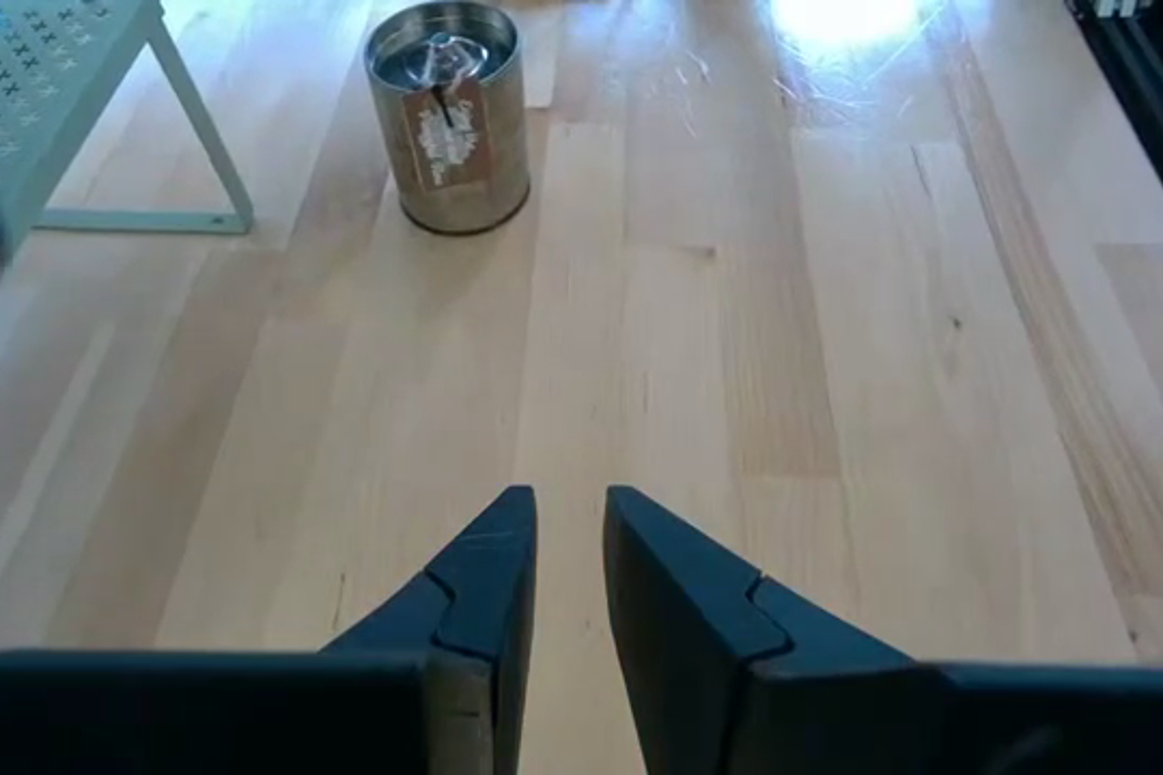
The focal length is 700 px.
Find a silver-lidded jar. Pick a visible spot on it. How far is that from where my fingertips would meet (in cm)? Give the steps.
Where the fingertips would meet: at (566, 516), depth ≈ 11.0 cm
Silver-lidded jar: at (444, 67), depth ≈ 31.7 cm
Forward = object depth - fingertip depth = 31.7 - 11.0 = 20.7 cm
Right of the fingertips ≈ -3.6 cm
Down from the fingertips ≈ -16.8 cm
Total distance = √(forward² + right² + down²) = √(20.7² + (-3.6)² + (-16.8)²) = 26.9 cm
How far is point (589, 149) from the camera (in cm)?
41.7
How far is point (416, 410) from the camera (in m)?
0.33
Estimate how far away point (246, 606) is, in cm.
28.9
